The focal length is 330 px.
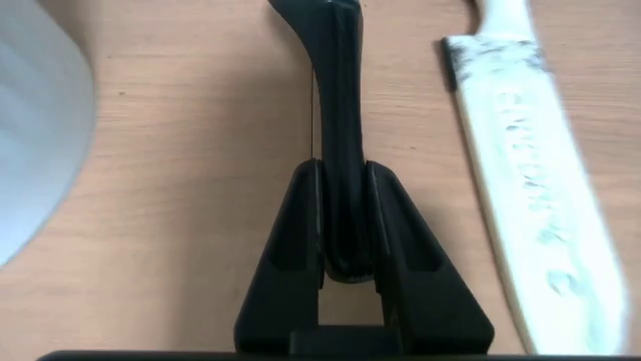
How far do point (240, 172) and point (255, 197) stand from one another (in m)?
0.015

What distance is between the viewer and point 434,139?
17.7 centimetres

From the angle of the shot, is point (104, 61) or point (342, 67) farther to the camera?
point (104, 61)

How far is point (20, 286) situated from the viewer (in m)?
0.144

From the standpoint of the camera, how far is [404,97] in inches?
7.30

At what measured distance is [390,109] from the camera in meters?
0.183

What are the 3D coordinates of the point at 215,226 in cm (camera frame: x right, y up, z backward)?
(-5.0, -2.3, -16.0)

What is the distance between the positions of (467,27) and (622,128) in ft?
0.350

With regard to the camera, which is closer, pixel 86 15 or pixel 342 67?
pixel 342 67

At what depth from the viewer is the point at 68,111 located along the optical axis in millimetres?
152

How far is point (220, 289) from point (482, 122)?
0.151 m

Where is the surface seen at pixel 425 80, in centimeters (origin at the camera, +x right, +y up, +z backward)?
(6.1, 5.7, -18.9)

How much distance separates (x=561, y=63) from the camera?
0.641ft

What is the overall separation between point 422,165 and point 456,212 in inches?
1.14

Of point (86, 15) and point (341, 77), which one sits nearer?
point (341, 77)

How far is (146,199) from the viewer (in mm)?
164

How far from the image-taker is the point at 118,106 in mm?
173
